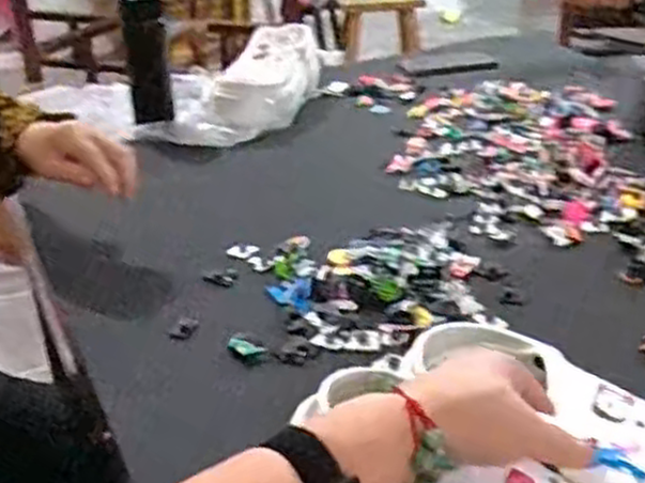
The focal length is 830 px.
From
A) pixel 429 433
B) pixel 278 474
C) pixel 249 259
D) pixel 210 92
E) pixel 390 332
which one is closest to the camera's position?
pixel 278 474

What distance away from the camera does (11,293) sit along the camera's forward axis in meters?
2.637

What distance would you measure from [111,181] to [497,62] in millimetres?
869

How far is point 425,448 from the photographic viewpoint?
0.376 metres

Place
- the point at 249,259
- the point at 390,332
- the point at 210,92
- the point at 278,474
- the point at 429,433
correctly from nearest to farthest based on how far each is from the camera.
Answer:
the point at 278,474
the point at 429,433
the point at 390,332
the point at 249,259
the point at 210,92

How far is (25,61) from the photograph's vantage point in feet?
8.203

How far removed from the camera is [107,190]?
0.767 m

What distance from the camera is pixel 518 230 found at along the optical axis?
2.943ft

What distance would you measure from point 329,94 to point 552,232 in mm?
518

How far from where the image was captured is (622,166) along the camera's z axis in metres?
0.999

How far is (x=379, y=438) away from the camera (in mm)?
387

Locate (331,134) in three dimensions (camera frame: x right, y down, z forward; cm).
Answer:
(1.1, -15.1, 117.2)

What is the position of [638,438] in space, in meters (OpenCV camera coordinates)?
(0.187, 0.117, 0.498)

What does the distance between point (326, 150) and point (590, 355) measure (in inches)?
20.42

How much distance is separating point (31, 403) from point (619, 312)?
2.261 feet

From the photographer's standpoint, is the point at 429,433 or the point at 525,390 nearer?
the point at 429,433

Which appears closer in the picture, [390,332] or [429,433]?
[429,433]

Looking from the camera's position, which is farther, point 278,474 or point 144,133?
point 144,133

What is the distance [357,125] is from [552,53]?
46.9 cm

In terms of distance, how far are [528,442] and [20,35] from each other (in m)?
2.309

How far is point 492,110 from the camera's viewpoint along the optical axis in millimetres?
1208

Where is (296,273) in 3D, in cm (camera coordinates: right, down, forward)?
(-2.6, 3.1, 81.6)

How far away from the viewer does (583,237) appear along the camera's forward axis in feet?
2.880
